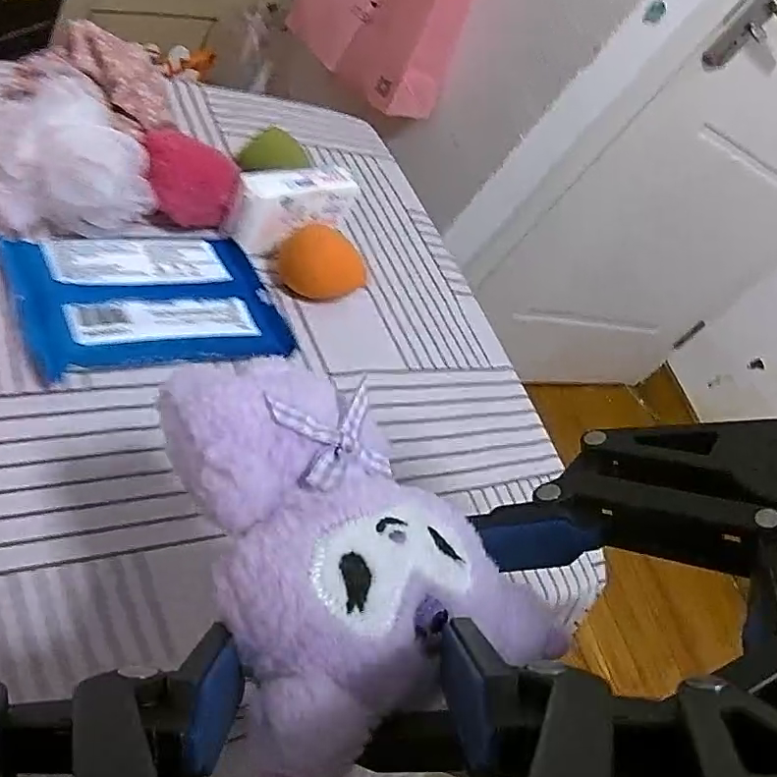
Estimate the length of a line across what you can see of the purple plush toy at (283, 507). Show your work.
True span ~ 9.5 cm
Endpoints: (196, 366), (407, 705)
Apparent span = sqrt((407 - 196)**2 + (705 - 366)**2) = 399 px
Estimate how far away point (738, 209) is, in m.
1.187
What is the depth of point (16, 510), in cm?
26.0
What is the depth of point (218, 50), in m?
1.193
